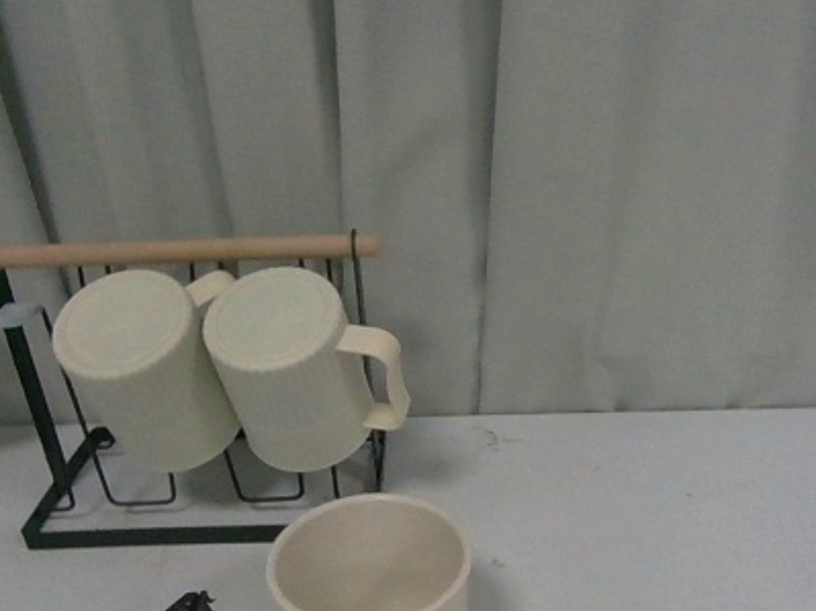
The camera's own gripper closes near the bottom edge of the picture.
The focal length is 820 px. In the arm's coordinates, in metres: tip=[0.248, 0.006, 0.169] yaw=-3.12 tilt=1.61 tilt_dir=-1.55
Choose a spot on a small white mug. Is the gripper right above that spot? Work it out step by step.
Small white mug: at (125, 338)
Spot straight below the gripper: below the picture
Error right in the picture ≈ -0.178 m
Error up in the picture ≈ 0.313 m
Picture right, in the arm's axes = (cos(yaw), sin(yaw)) = (cos(-3.12), sin(-3.12)) = (-1.000, -0.022)
Picture up, in the arm's axes = (-sin(yaw), cos(yaw)) = (0.022, -1.000)
Move = error right * picture right + error up * picture up = -0.178 * (-1.000, -0.022) + 0.313 * (0.022, -1.000) = (0.185, -0.309) m
New position = tip + move = (0.248, 0.006) + (0.185, -0.309) = (0.433, -0.303) m
Length of the move = sqrt(0.185^2 + (-0.309)^2) = 0.360 m
Lined up (within 0.02 m)? 0.360 >= 0.02, so no
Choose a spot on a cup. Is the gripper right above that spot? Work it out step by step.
Cup: at (367, 573)
Spot straight below the gripper: below the picture
Error right in the picture ≈ -0.058 m
Error up in the picture ≈ 0.273 m
Picture right, in the arm's axes = (cos(yaw), sin(yaw)) = (cos(-3.12), sin(-3.12)) = (-1.000, -0.022)
Picture up, in the arm's axes = (-sin(yaw), cos(yaw)) = (0.022, -1.000)
Move = error right * picture right + error up * picture up = -0.058 * (-1.000, -0.022) + 0.273 * (0.022, -1.000) = (0.064, -0.272) m
New position = tip + move = (0.248, 0.006) + (0.064, -0.272) = (0.312, -0.266) m
Length of the move = sqrt(0.064^2 + (-0.272)^2) = 0.279 m
Lined up (within 0.02 m)? 0.279 >= 0.02, so no
